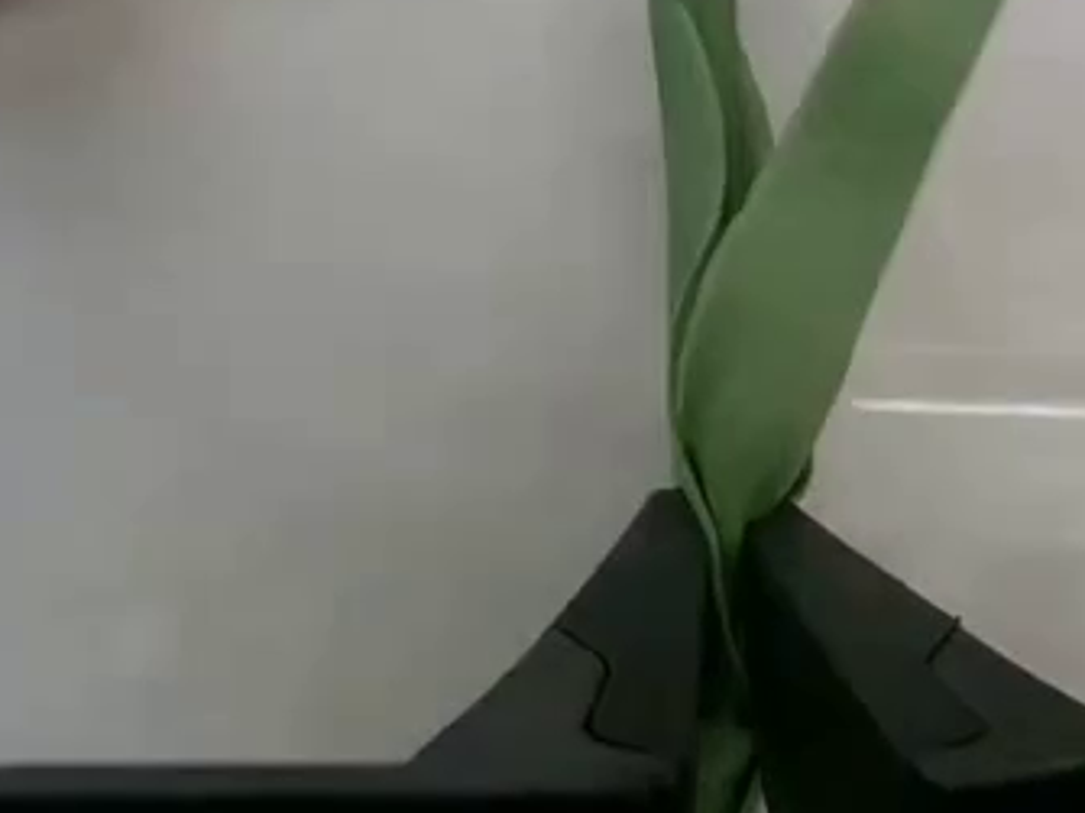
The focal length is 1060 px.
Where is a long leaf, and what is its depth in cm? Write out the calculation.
Position in the image: (791, 276)
Edges: (787, 123), (918, 181)
Size in the image = √((918 − 787)² + (181 − 123)²) = 143 px
Actual size ≈ 1.4 cm
Distance = focal length × actual size / size in the image = 1060 × 1.4 / 143 = 10.4 cm
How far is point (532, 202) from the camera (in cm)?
15.1
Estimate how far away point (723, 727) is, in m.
0.094
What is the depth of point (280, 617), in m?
0.146
